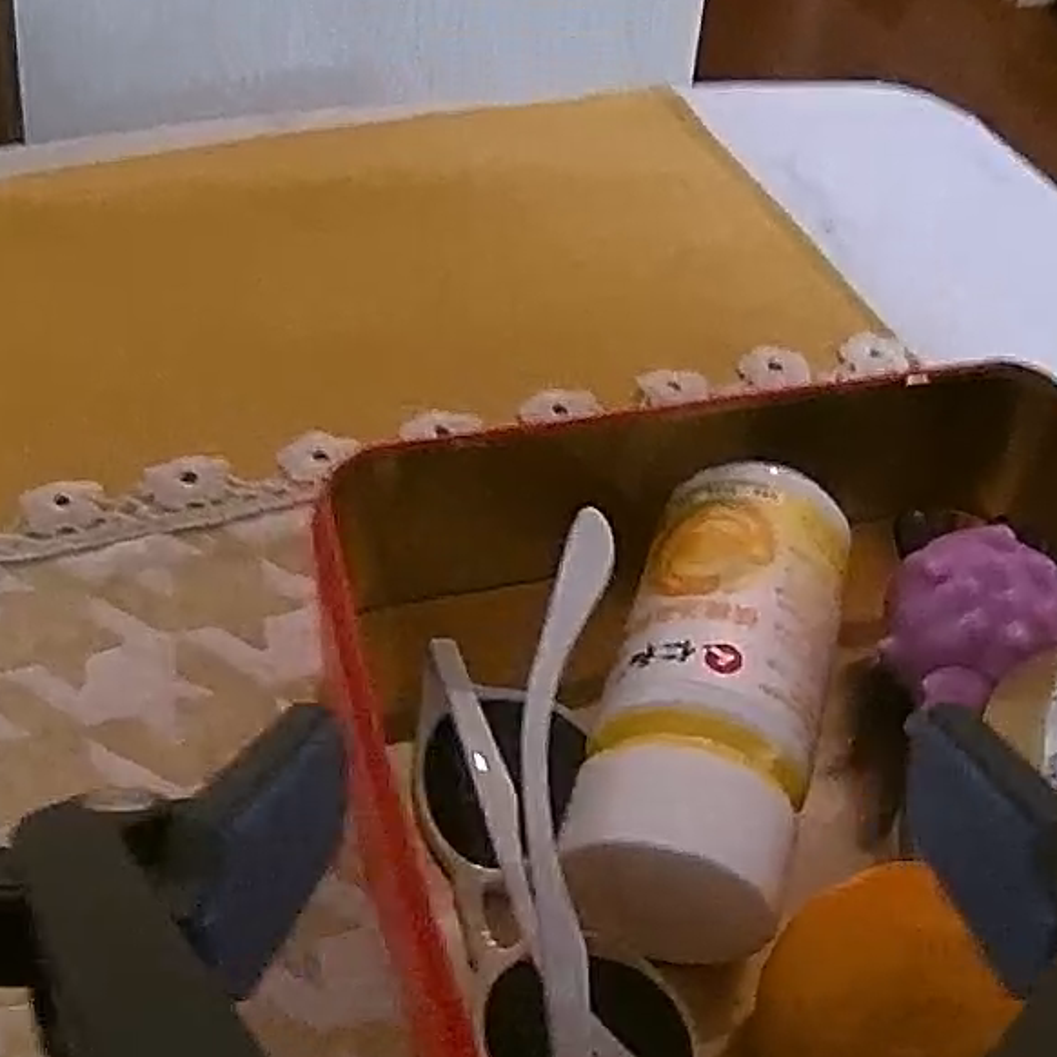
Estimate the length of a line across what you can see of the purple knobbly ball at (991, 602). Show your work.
True size ≈ 4.4 cm
Opposite edges: (886, 667), (1056, 562)
Apparent size = √((1056 - 886)² + (667 - 562)²) = 200 px
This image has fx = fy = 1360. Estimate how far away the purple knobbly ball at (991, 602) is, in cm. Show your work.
Distance = focal length · true size / apparent size = 1360 · 4.4 / 200 = 29.9 cm
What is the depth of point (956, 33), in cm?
247.3
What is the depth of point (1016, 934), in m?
0.105
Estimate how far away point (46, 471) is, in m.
0.348
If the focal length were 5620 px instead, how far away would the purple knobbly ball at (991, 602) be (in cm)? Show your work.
Distance = focal length · true size / apparent size = 5620 · 4.4 / 200 = 123.6 cm
